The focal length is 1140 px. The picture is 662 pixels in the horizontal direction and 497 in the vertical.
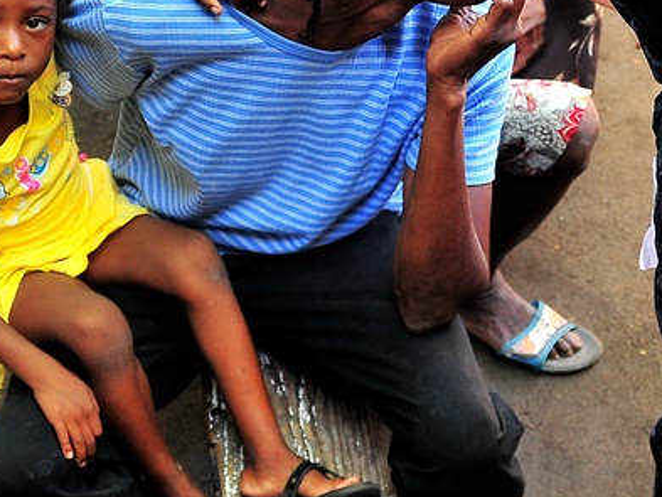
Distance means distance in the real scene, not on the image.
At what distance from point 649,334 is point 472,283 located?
4.04 ft

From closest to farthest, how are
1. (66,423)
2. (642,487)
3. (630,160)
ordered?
(66,423) → (642,487) → (630,160)

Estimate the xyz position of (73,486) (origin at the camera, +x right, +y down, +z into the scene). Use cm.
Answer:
(-47, 44, 208)

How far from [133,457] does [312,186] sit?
0.63 m

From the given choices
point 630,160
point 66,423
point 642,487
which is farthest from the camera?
point 630,160

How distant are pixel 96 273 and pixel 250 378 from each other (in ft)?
1.26

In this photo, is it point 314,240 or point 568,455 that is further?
point 568,455

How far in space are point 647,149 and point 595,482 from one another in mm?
1289

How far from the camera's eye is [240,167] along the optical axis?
2.17 metres

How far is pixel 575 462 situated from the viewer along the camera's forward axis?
2.91m

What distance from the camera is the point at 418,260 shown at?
6.82 ft

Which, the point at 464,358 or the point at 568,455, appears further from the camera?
the point at 568,455

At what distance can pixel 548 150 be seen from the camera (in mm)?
2821

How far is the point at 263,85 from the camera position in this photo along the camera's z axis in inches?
81.2

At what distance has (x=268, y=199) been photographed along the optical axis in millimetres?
2233

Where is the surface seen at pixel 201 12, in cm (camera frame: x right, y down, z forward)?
(-23, -42, 201)

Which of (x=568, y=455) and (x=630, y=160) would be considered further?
(x=630, y=160)

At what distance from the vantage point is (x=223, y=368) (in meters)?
2.18

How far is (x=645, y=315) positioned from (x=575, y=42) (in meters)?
0.78

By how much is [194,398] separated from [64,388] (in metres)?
1.04

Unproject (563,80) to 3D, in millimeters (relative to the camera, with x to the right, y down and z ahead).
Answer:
(636, -464, 3168)

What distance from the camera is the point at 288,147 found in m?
2.16

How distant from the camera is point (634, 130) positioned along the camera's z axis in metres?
3.79
